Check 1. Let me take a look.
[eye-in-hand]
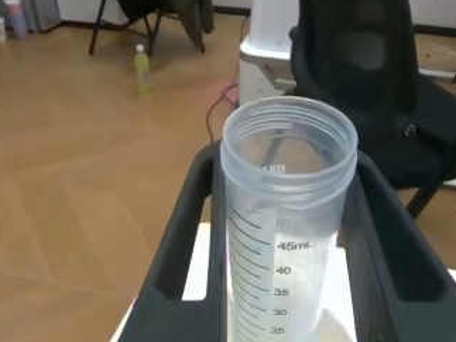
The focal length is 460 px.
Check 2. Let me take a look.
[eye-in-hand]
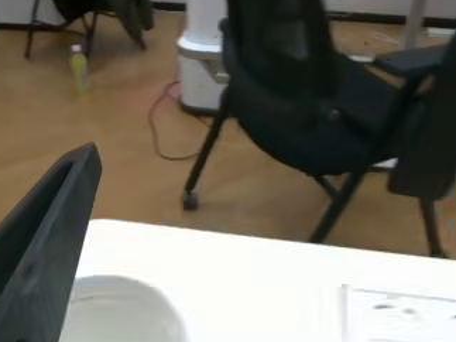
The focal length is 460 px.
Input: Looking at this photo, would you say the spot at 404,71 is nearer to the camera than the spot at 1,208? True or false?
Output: true
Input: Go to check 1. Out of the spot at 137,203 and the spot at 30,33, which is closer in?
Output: spot at 137,203
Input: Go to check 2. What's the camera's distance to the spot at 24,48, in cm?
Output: 248
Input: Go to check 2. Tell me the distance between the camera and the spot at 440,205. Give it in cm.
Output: 145
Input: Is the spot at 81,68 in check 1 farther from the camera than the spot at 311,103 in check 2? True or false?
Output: true
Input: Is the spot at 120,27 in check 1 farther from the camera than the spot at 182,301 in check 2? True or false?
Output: true
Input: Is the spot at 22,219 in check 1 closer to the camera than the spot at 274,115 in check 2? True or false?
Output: false
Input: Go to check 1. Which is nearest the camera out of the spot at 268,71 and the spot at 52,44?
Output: spot at 268,71
